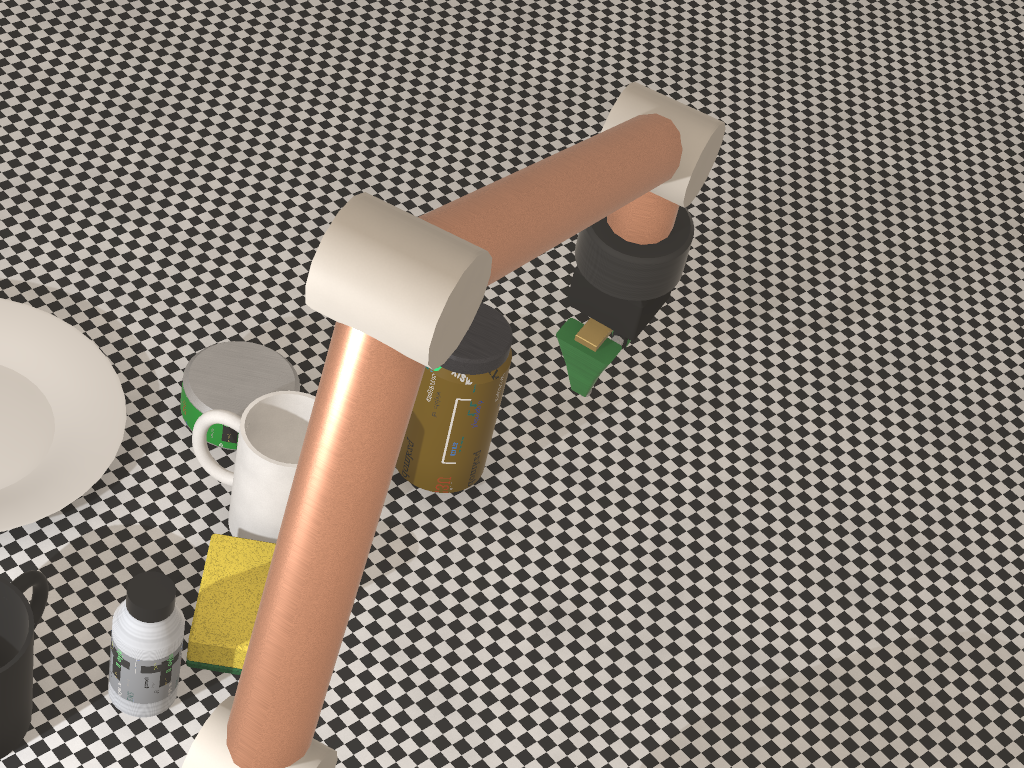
Q1. I need to know: is the mug located at (21, 666) nearer the camera than the can located at (232, 383) is? Yes or no?
A1. Yes.

Q2. How far back from the lens is the bottle located at (146, 647)? [cm] Digits only.
A2. 127

Q3. Which is nearest the camera out of the sponge located at (228, 603) and the point at (106, 25)?
A3. sponge located at (228, 603)

Q4. Say the depth of the point at (336, 587). [cm] Digits only.
A4. 101

Q5. how far between the can located at (232, 383) and the mug located at (21, 666)
[cm] Digits only.
A5. 32

Q6. how far away is the point at (221, 631) from the camera in this shot
[cm] Digits only.
A6. 134

Q7. What's the range from the camera to the point at (4, 315)? [cm] Digits only.
A7. 152

